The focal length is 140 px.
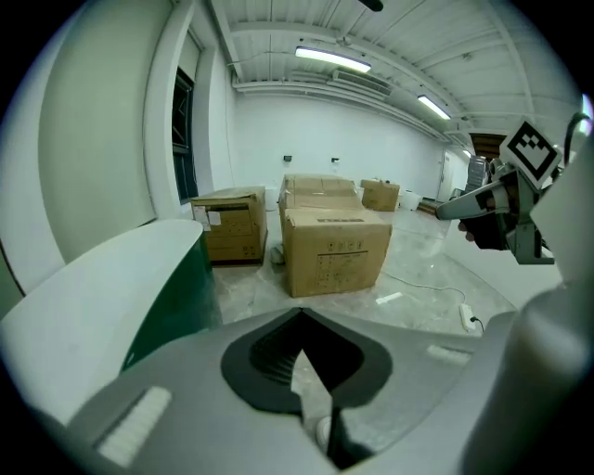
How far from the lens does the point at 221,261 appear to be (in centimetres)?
98.9

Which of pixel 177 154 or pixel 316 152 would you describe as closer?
pixel 177 154

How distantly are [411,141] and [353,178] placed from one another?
7.390 ft

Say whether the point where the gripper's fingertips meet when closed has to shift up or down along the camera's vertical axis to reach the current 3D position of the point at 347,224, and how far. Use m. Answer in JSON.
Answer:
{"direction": "up", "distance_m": 0.125}

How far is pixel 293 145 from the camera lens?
256.7cm

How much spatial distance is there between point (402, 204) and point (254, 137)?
4.059m

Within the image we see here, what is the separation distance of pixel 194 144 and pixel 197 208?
3.810 feet

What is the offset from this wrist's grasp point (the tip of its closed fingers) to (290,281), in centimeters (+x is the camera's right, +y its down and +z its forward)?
(-5.3, 17.1, 63.9)

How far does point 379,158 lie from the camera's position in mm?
2897

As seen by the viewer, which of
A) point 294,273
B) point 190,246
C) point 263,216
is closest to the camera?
point 190,246

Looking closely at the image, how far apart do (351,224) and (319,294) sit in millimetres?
447

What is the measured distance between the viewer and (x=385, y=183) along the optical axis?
2.541 m

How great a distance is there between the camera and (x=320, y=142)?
2615 millimetres

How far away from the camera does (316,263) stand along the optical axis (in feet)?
2.219

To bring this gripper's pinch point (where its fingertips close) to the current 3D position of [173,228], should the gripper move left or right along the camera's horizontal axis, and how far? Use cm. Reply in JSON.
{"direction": "left", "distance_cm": 44.3}

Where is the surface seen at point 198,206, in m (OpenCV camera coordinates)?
(-0.640, -0.219, 0.776)

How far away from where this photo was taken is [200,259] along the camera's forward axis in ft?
1.044

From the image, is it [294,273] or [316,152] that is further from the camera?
[316,152]

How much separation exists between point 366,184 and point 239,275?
323.9 centimetres

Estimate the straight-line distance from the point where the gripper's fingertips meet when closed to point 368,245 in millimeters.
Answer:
661

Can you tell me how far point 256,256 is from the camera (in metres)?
1.012

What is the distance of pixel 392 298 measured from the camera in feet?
2.453

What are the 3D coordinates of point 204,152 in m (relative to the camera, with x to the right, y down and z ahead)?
(-1.085, -1.024, 1.297)

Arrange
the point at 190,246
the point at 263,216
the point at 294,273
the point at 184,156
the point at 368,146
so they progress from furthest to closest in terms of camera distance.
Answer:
the point at 368,146 > the point at 184,156 > the point at 263,216 > the point at 294,273 > the point at 190,246

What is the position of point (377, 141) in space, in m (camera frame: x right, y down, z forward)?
(1.906, -2.397, 2.713)

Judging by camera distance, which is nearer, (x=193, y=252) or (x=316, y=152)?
(x=193, y=252)

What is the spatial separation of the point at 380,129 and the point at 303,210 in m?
3.650
